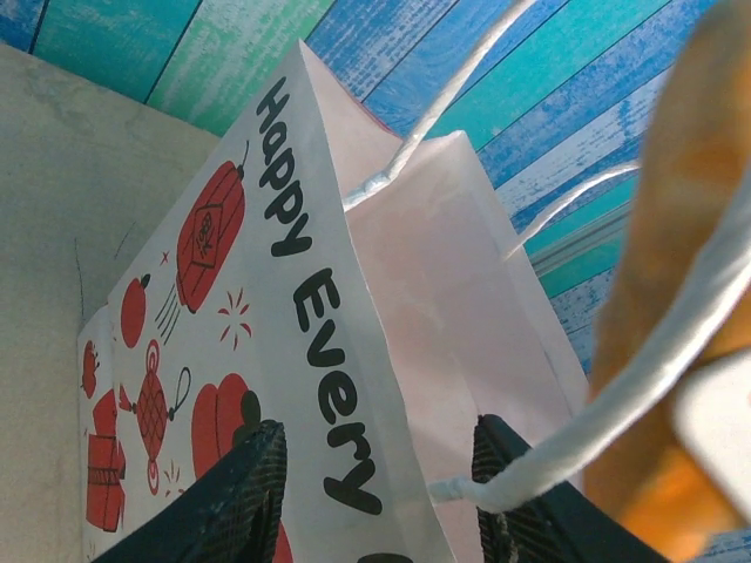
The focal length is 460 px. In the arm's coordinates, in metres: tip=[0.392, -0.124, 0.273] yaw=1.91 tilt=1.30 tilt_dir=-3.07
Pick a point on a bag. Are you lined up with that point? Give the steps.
Bag: pixel (241, 319)
Spot straight below the gripper: below the image
Error right in the image ≈ -0.014 m
Error up in the image ≈ 0.055 m
Image right, in the arm's axes = (cos(yaw), sin(yaw)) = (cos(1.91), sin(1.91)) = (-0.333, 0.943)
Image up, in the arm's axes = (-sin(yaw), cos(yaw)) = (-0.943, -0.333)
Move = error right × image right + error up × image up = -0.014 × (-0.333, 0.943) + 0.055 × (-0.943, -0.333) = (-0.047, -0.032) m
New position = tip + move = (0.392, -0.124) + (-0.047, -0.032) = (0.345, -0.156) m
Distance to move = √((-0.047)² + (-0.032)²) = 0.057 m
Lined up (within 0.02 m)? 0.057 ≥ 0.02, so no
